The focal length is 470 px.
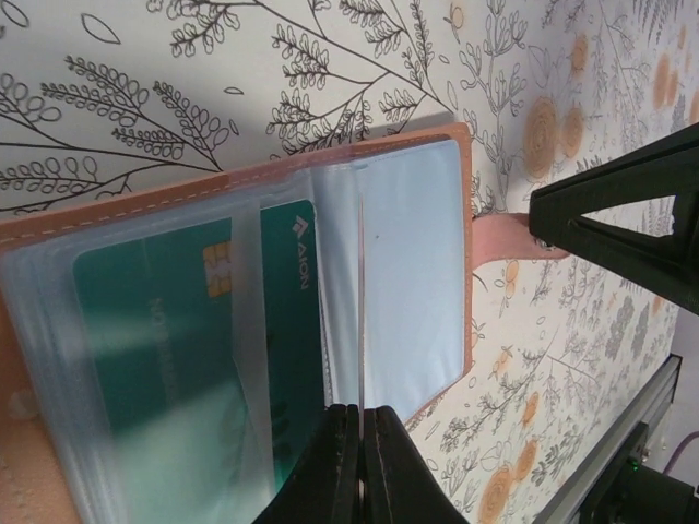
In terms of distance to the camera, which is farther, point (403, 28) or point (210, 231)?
point (403, 28)

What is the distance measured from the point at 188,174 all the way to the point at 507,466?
260 millimetres

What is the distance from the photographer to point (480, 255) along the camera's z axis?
0.20 metres

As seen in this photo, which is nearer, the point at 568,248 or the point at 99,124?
the point at 99,124

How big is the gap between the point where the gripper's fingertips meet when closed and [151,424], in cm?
4.3

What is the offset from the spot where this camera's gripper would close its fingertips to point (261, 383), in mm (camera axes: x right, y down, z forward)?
(-24, -5, 18)

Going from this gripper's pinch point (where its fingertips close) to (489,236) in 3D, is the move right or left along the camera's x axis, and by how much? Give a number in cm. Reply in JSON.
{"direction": "right", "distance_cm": 5.6}

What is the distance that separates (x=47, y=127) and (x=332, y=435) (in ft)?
0.24

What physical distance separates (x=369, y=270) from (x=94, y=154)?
0.263 feet

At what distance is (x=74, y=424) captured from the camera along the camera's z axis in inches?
3.41

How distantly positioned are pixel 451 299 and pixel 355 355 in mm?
54

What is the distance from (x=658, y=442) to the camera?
684 millimetres

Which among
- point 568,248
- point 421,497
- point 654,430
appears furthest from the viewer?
point 654,430

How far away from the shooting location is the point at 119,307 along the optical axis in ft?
0.28

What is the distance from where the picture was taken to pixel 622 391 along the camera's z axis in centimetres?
46.8

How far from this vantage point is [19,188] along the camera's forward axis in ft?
0.27

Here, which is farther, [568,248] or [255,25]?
[568,248]

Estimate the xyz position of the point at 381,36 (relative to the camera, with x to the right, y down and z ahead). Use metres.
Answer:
(0.009, -0.066, 0.138)

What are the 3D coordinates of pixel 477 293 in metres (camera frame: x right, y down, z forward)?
(0.057, 0.014, 0.211)

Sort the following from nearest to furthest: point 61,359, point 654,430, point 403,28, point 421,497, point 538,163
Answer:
point 421,497 → point 61,359 → point 403,28 → point 538,163 → point 654,430

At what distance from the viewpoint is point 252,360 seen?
11.0 cm

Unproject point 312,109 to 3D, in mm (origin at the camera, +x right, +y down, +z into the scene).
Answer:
(-10, -40, 125)

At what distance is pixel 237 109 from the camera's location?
4.32 inches

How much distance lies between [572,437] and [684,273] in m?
0.25

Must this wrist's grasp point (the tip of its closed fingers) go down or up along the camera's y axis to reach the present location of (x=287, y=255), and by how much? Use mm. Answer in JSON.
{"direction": "up", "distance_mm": 36}

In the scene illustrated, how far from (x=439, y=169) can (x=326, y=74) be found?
5.6cm

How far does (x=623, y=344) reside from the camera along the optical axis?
1.427 ft
